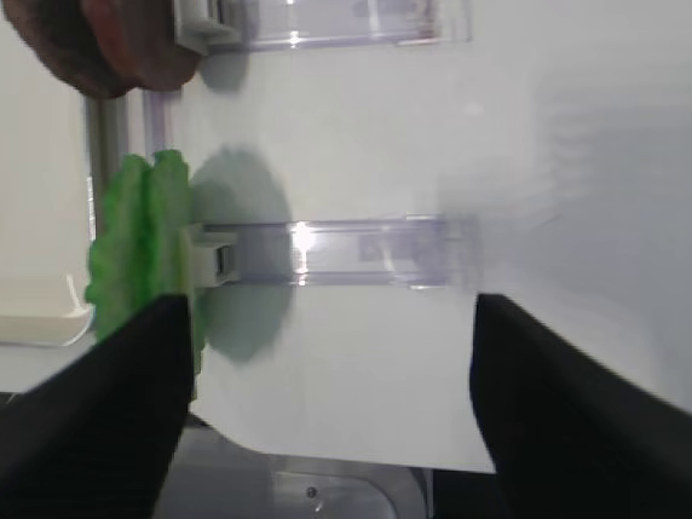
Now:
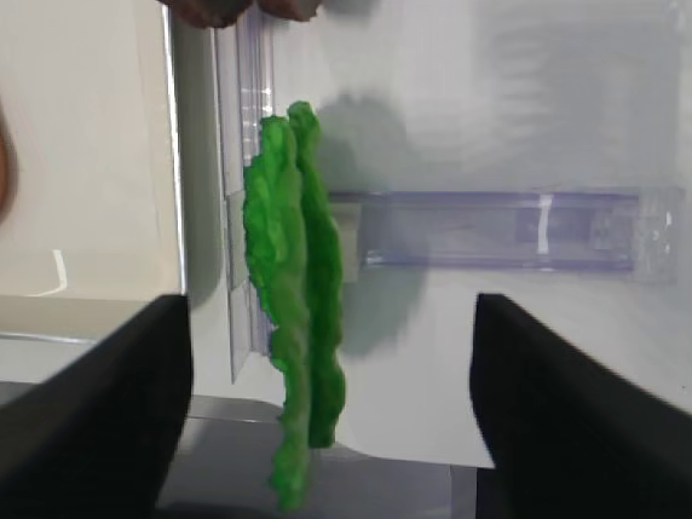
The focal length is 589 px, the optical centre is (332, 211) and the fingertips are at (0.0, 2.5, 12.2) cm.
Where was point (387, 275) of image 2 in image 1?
[261, 291]
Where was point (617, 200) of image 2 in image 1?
[431, 224]
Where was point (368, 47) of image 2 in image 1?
[240, 114]
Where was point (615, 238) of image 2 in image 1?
[432, 256]
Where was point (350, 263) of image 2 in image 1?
[208, 270]
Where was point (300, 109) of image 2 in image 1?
[170, 154]
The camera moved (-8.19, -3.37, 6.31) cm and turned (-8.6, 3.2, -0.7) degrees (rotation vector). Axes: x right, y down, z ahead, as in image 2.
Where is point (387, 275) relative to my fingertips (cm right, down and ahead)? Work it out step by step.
Match in image 1: (261, 291)
Lens distortion: small
With the camera's turn undone = (261, 291) rotated by (8.6, -3.2, 0.7) degrees = (228, 201)
Disparity in x = 228 - 387 = -159 px
Pixels from centre = 228 - 332 = -104 px
Depth = (focal length * move right - pixels from centre * move ahead) / disparity = (589 * (-8.19) - (-104) * 6.31) / (-159) = (-4823.91 - (-656.24)) / (-159) = -4167.67 / (-159) = 26.2 cm
Right of the camera = (x - centre x) * depth / focal length = (387 - 332) * 26.2 / 589 = 2.4 cm
Down from the camera = (y - centre y) * depth / focal length = (275 - 211) * 26.2 / 589 = 2.8 cm
From the fingertips = (right, down, depth) - fingertips = (2.4, 2.8, 26.2) - (0.0, 2.5, 12.2) = (2.4, 0.3, 14.0) cm
Between the fingers? no
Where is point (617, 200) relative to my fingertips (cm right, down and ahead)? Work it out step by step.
Match in image 1: (431, 224)
Lens distortion: small
With the camera's turn undone = (431, 224) rotated by (8.6, -3.2, 0.7) degrees = (398, 136)
Disparity in x = 398 - 617 = -219 px
Pixels from centre = 398 - 332 = 66 px
Depth = (focal length * move right - pixels from centre * move ahead) / disparity = (589 * (-8.19) - 66 * 6.31) / (-219) = (-4823.91 - 416.46) / (-219) = -5240.37 / (-219) = 23.9 cm
Right of the camera = (x - centre x) * depth / focal length = (617 - 332) * 23.9 / 589 = 11.6 cm
Down from the camera = (y - centre y) * depth / focal length = (200 - 211) * 23.9 / 589 = -0.4 cm
From the fingertips = (right, down, depth) - fingertips = (11.6, -0.4, 23.9) - (0.0, 2.5, 12.2) = (11.6, -2.9, 11.7) cm
Between the fingers? no
